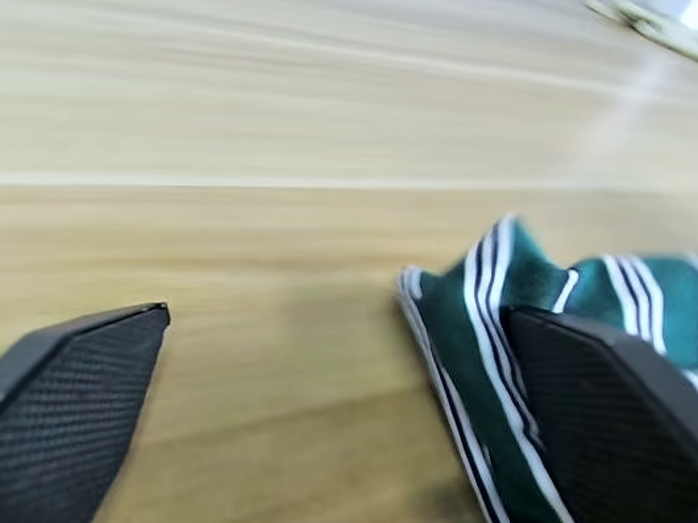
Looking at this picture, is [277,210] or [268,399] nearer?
[268,399]

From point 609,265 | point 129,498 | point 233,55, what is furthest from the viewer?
point 233,55

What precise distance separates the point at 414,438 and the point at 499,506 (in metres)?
0.02

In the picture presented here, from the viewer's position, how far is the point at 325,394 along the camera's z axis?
10.3 centimetres

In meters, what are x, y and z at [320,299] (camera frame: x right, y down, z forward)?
(-0.009, 0.012, 0.121)

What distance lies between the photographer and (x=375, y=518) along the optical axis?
88mm

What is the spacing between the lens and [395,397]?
0.354 ft

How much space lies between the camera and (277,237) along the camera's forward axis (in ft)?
0.43

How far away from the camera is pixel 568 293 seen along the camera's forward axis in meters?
0.11

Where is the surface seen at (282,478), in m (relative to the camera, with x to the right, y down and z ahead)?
(-0.015, 0.049, 0.087)

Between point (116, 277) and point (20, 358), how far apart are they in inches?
2.00

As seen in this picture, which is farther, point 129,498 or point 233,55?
point 233,55

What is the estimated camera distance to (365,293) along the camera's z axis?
12.7 centimetres

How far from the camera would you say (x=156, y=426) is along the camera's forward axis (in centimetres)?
8.7

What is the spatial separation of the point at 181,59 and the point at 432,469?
191 millimetres

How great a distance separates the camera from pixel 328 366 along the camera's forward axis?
0.11 metres

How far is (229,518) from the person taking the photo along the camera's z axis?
80mm

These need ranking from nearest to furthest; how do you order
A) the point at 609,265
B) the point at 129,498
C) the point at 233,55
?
the point at 129,498
the point at 609,265
the point at 233,55

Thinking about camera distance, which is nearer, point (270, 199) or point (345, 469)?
point (345, 469)

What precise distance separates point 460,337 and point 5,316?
10.9cm

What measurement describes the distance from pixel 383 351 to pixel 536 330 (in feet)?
0.14

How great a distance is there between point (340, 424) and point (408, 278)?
4.6 centimetres

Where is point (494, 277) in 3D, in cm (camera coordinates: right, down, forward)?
(3.5, 0.4, 9.9)
